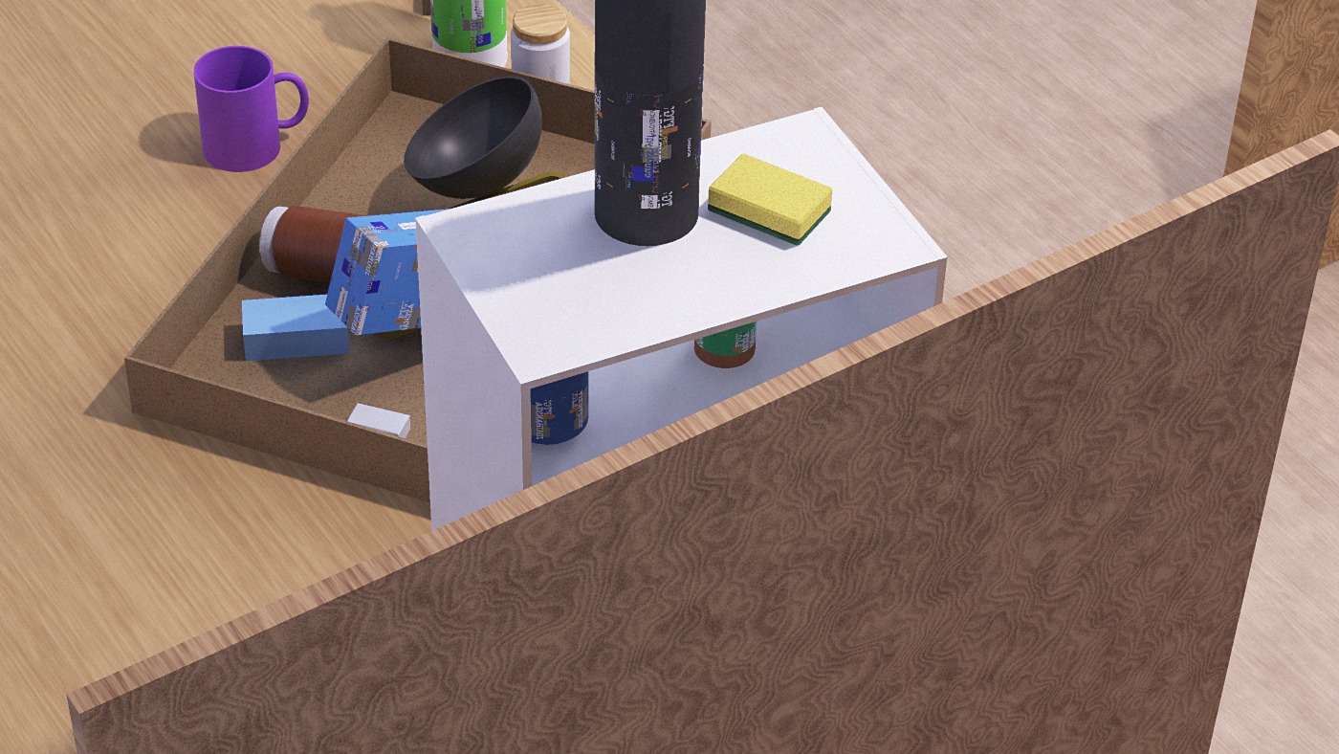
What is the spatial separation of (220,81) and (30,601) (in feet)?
2.464

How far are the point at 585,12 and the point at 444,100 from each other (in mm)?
1431

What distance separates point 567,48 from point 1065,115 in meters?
1.481

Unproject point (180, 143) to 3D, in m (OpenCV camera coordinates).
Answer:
(-0.557, -0.266, 3.226)

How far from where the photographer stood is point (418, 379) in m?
2.934

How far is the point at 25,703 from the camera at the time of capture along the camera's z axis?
102.41 inches

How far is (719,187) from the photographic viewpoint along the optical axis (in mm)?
2372

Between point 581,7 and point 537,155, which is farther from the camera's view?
point 581,7

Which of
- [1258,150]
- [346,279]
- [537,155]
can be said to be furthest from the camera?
[1258,150]

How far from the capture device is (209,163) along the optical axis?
3.197 meters

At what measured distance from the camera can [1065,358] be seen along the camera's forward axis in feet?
7.502

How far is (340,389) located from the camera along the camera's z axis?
2.920 metres

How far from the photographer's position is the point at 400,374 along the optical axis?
2.939 metres

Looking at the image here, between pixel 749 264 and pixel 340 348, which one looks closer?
pixel 749 264

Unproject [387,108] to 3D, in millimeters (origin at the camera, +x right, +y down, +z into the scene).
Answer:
(-326, -310, 3276)

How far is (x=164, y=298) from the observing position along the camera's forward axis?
302.6 centimetres

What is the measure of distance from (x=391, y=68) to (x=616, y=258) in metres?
1.014
